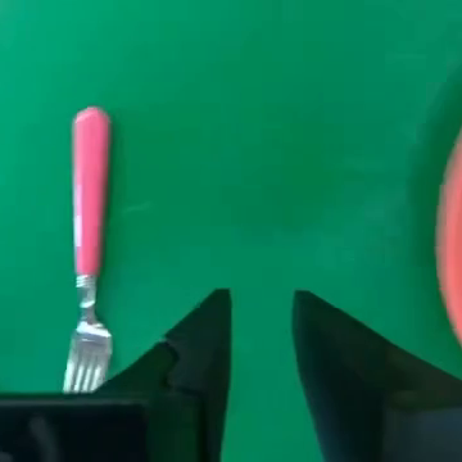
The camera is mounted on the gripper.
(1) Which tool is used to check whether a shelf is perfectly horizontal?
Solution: A spirit level
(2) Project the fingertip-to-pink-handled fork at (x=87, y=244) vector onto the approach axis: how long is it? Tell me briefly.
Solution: Still 14.9 cm.
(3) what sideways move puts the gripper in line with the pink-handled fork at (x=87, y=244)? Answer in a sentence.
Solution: That's 9.7 cm to the left.
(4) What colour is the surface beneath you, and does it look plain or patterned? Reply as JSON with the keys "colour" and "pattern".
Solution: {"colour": "green", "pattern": "plain"}
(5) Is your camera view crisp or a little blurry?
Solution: The image is a little blurry, with soft edges on the objects.
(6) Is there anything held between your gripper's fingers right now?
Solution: No, nothing
